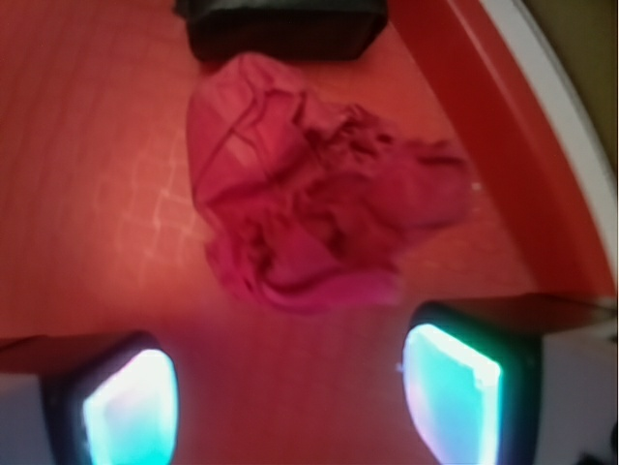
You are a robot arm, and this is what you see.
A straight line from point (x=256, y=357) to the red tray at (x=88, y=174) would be 2.9 inches long.
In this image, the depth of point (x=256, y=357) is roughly 3.6 inches.
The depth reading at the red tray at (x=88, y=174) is 3.5 inches.
